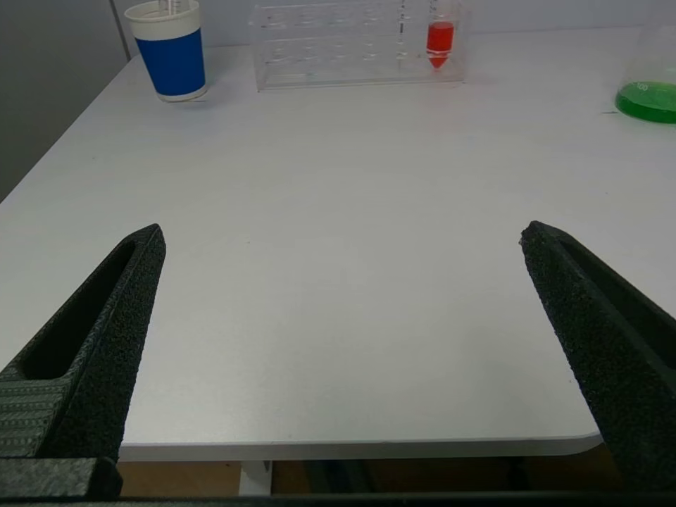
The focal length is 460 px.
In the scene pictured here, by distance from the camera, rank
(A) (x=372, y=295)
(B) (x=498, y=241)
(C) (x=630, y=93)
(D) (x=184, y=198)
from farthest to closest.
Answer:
1. (C) (x=630, y=93)
2. (D) (x=184, y=198)
3. (B) (x=498, y=241)
4. (A) (x=372, y=295)

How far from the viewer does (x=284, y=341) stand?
271 mm

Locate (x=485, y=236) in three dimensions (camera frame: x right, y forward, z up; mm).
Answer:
(107, 337, 13)

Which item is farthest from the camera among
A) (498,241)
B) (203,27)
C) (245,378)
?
(203,27)

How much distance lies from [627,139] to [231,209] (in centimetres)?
36.8

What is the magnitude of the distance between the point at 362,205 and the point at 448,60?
274 millimetres

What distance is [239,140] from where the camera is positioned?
0.45 meters

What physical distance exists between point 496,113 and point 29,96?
0.77 meters

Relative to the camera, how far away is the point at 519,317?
11.04 inches

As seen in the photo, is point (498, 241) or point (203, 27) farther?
point (203, 27)

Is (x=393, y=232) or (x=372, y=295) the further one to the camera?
(x=393, y=232)

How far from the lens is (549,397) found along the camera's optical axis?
0.789 ft

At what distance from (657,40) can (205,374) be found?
49.3cm

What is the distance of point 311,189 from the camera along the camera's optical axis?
1.263 feet

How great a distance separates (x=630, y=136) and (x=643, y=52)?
8.7cm

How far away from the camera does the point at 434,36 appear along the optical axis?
505 mm

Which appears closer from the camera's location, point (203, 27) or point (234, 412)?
point (234, 412)

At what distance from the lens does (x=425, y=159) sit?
415 mm

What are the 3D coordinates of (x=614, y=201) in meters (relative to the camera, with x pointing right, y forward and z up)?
(0.215, 0.363, 0.040)

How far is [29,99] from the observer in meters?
0.77

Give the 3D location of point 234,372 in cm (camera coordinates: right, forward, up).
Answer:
(-5.9, 25.5, -6.7)

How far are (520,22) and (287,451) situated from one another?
2.208 feet

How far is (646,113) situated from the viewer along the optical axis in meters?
0.46
